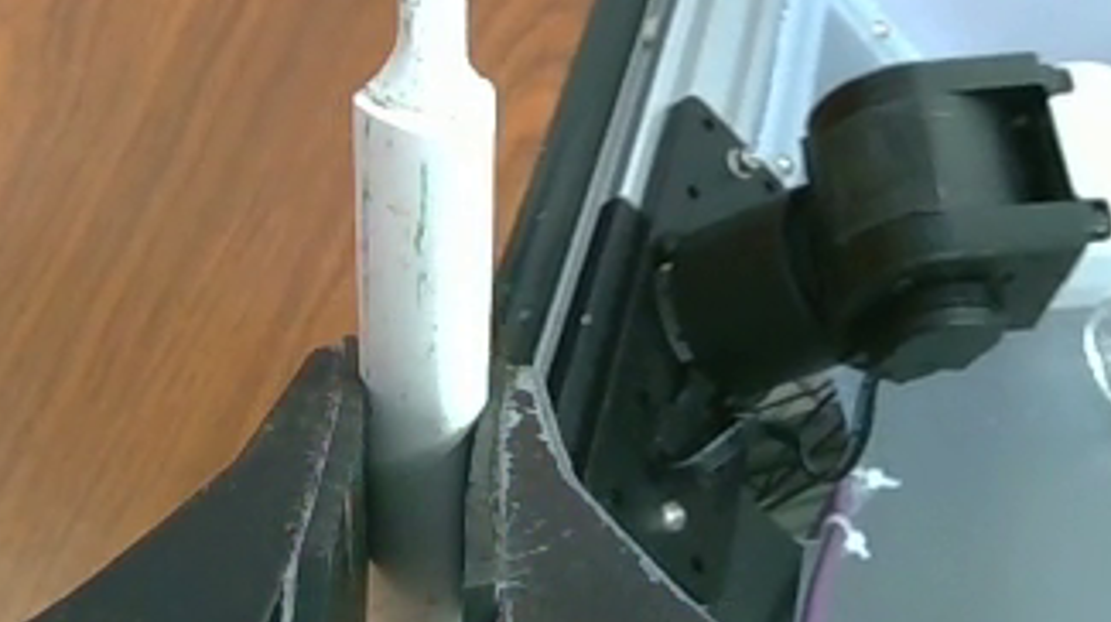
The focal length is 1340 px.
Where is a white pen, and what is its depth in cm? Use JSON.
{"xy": [422, 111], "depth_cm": 11.4}
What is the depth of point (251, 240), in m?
0.374
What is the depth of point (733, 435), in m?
0.472
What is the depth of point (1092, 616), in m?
0.630
